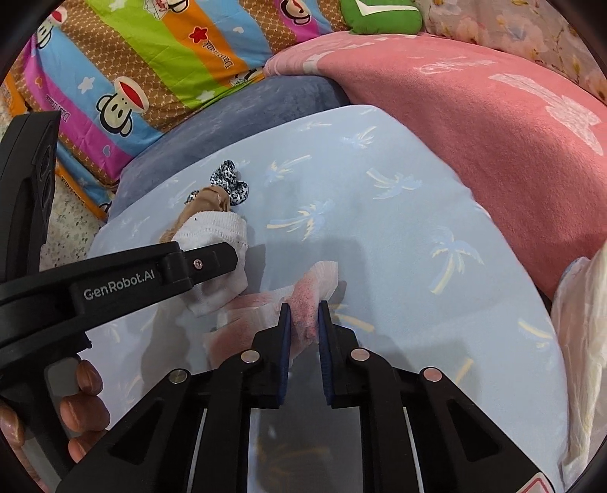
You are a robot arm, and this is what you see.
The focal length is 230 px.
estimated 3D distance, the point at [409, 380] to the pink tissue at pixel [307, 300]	7.0cm
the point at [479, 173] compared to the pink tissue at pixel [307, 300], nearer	the pink tissue at pixel [307, 300]
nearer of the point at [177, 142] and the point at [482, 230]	the point at [482, 230]
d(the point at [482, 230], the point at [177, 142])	68.7cm
